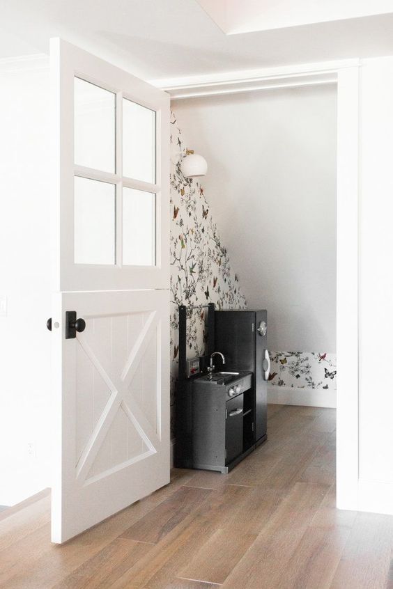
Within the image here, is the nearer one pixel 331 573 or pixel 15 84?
pixel 331 573

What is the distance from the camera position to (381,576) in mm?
2463

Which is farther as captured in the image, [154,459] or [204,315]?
[204,315]

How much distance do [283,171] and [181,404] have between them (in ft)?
5.68

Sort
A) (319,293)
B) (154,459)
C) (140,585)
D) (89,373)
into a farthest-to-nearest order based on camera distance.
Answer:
(319,293)
(154,459)
(89,373)
(140,585)

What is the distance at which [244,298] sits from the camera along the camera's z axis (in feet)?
19.0

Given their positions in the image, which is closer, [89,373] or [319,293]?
[89,373]

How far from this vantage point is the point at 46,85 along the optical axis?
3.46 metres

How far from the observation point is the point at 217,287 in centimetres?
501

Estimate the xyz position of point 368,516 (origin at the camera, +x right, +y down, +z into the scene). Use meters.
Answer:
(0.83, 1.08, 3.08)

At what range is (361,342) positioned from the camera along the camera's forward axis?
3.18 metres

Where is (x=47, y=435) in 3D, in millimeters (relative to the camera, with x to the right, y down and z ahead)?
(-821, 775, 3504)

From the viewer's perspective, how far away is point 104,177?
295cm

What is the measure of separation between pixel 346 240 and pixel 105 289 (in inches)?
47.7

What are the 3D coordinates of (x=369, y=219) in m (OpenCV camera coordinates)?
(0.85, -0.37, 3.15)

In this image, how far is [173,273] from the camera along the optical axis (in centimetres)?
403

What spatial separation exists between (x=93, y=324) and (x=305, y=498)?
147 centimetres

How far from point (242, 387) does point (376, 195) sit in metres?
1.66

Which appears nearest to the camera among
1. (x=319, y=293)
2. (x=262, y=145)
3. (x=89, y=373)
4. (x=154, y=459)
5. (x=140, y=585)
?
(x=140, y=585)

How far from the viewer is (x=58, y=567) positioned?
2.50 meters

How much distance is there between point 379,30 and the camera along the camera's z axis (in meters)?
2.77

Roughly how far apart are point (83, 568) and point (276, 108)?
2.79 meters

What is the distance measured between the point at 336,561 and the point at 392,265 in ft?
4.55
